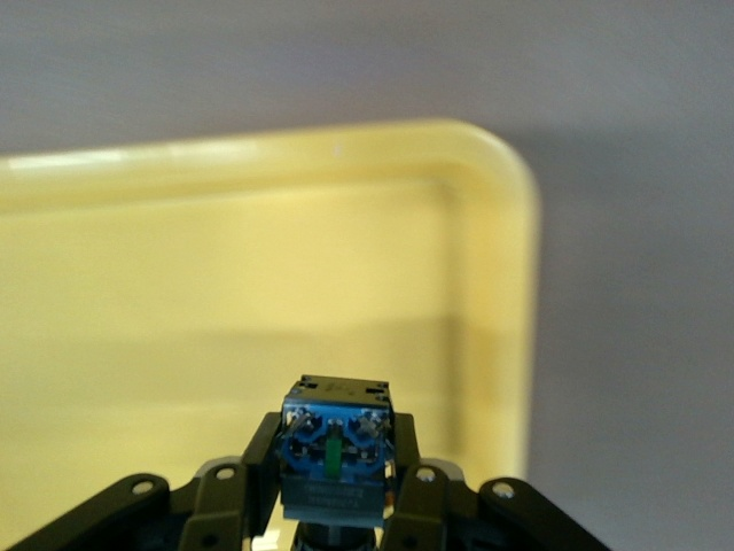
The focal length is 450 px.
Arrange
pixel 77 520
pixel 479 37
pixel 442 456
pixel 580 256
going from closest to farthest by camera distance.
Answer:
pixel 77 520, pixel 479 37, pixel 580 256, pixel 442 456

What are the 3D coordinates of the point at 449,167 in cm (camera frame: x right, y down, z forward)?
(3.3, -4.5, 18.3)

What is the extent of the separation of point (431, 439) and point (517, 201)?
0.14m

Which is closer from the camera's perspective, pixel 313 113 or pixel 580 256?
pixel 313 113

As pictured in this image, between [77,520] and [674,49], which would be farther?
[674,49]

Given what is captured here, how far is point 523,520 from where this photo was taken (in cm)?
9.7

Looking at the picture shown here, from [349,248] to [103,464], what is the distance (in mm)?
181

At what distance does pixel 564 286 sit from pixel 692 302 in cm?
6.7

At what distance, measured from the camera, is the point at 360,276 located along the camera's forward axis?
21.0 cm

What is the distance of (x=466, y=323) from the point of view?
21.6 cm

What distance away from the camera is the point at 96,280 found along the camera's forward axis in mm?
206

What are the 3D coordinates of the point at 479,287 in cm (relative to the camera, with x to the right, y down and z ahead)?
(5.1, 0.5, 20.4)

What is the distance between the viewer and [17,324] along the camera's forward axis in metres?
0.21

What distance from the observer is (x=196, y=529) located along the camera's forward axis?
0.294 feet

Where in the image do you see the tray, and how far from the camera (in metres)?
[505, 172], 0.179 metres

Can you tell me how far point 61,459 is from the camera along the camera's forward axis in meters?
0.24

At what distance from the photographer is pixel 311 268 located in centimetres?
20.8

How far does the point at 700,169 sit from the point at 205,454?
0.926ft
